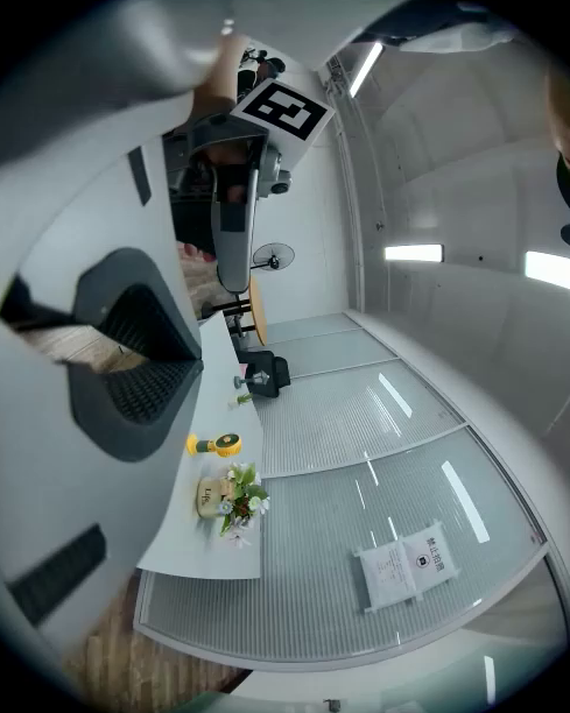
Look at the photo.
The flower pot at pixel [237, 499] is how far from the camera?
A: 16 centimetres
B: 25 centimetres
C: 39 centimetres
C
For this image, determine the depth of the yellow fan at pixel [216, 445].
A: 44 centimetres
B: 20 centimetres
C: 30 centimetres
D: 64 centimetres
A
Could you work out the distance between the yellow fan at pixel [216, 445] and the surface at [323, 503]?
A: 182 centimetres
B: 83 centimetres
B
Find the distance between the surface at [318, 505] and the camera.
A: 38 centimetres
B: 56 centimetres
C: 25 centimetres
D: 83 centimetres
D
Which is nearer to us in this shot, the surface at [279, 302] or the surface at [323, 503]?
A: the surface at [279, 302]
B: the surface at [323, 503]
B
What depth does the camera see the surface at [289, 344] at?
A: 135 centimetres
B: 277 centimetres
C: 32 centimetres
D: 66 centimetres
B
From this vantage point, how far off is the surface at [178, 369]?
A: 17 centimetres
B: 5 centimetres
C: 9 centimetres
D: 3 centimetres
C
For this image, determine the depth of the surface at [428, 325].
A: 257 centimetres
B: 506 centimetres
A
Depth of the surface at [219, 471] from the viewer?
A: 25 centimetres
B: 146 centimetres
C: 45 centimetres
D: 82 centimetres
C
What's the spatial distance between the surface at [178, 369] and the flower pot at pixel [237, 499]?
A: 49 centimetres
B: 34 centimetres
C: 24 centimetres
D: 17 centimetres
A
